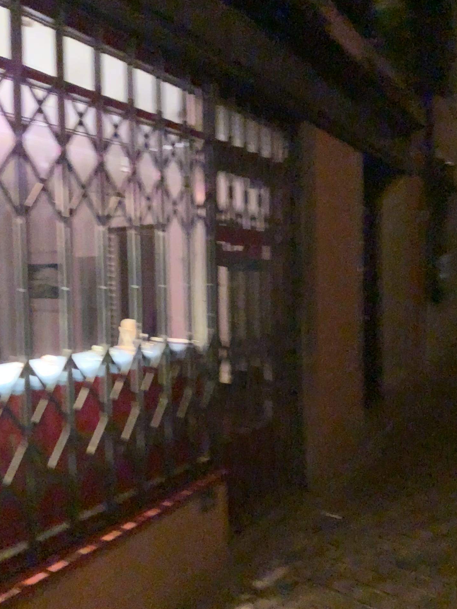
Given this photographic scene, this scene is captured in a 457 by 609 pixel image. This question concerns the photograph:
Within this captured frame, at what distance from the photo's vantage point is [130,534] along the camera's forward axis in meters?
1.83

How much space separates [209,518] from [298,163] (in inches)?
79.0

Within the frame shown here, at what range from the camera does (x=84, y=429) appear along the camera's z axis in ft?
5.83

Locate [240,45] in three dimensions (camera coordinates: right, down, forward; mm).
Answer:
(57, -1205, 2367)

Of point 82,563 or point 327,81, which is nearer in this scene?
point 82,563

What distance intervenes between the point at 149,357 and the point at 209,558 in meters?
0.96

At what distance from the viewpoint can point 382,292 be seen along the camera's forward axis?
4.54 meters

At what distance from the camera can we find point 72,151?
167 cm

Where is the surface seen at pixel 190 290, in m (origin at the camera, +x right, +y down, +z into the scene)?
(-0.17, -0.06, 2.26)

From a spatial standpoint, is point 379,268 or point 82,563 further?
point 379,268

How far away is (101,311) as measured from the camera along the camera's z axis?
3586mm

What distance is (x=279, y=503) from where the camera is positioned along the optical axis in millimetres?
2810

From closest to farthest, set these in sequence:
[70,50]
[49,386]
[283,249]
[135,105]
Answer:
[49,386], [70,50], [135,105], [283,249]

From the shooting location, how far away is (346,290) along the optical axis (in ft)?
12.3

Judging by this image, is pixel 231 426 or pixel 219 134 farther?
pixel 231 426

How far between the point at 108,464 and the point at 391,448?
2.35m

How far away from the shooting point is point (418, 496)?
2.90 metres

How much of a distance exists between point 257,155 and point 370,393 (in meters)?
2.78

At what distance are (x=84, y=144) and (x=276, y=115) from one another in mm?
1456

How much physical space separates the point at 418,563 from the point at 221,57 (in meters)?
2.41

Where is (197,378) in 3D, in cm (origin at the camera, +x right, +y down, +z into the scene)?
(-14, 33, 230)

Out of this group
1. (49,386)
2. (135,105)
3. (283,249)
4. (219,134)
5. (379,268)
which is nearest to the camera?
(49,386)

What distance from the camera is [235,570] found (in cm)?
225
